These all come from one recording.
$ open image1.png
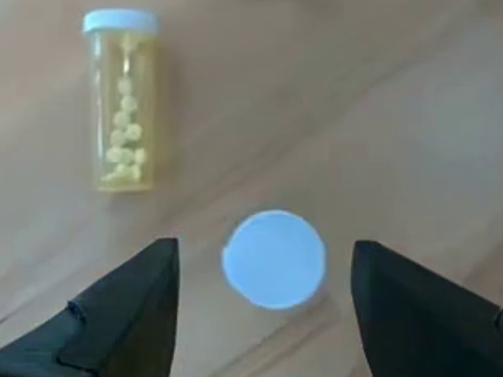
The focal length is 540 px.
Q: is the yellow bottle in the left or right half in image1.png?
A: left
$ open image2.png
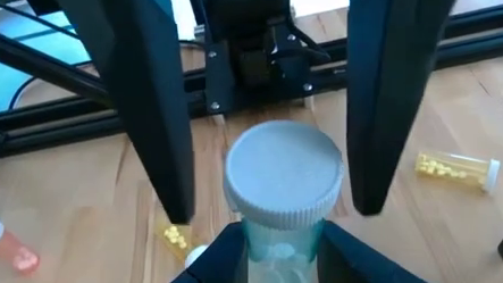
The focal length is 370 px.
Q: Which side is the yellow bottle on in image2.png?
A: right
